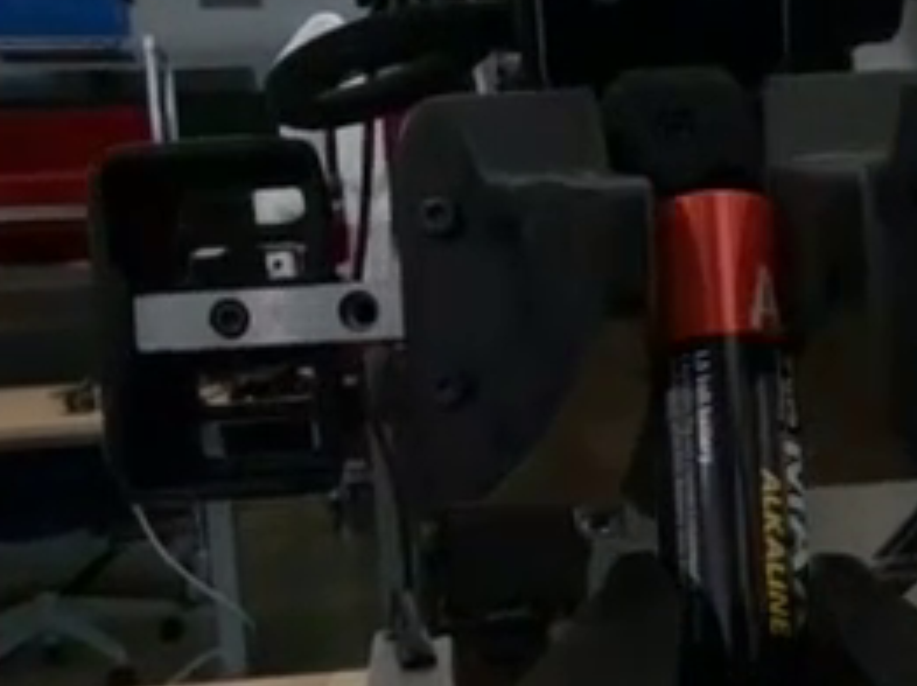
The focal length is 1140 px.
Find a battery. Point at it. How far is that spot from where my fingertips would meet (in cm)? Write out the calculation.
Where the fingertips would meet: at (732, 614), depth: about 11.0 cm
Battery: at (733, 533), depth: about 10.7 cm
Ahead = object depth - fingertip depth = 10.7 - 11.0 = -0.3 cm
Right of the fingertips: about 0.0 cm
Down from the fingertips: about -0.8 cm
Distance = sqrt(ahead^2 + right^2 + down^2) = sqrt((-0.3)^2 + 0.0^2 + (-0.8)^2) = 0.9 cm
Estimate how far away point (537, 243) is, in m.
0.12
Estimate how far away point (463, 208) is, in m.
0.12
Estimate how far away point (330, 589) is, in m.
3.27
